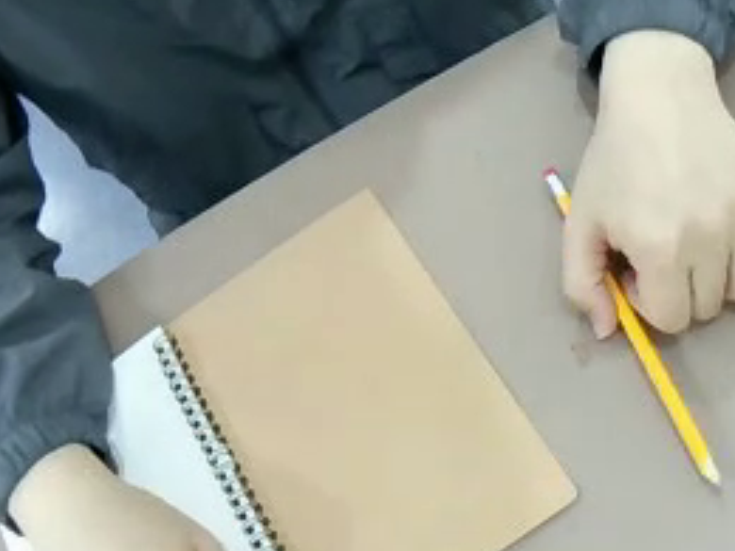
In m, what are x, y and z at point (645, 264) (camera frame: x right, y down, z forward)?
(0.120, -0.006, 0.434)

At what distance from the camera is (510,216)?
0.521 metres

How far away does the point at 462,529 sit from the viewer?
0.462 meters

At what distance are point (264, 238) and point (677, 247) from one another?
0.774 feet

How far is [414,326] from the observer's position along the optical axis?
0.512m

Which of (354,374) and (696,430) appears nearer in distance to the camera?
(696,430)

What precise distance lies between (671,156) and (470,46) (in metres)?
0.253

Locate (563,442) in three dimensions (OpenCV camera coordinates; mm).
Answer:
(91, 77, 465)

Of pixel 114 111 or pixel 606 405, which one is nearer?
pixel 606 405

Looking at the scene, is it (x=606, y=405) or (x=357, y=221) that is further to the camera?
(x=357, y=221)

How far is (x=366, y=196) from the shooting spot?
0.554 metres

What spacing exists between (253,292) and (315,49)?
15.9 cm

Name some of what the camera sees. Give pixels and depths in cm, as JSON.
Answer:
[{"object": "notebook cover", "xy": [374, 419], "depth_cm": 49.9}, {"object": "paper", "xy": [142, 402], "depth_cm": 54.6}]

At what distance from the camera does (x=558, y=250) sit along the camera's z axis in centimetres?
50.5

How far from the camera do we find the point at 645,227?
1.403 ft

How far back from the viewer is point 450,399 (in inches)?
19.29

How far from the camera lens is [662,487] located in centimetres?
44.0

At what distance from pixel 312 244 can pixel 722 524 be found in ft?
0.848
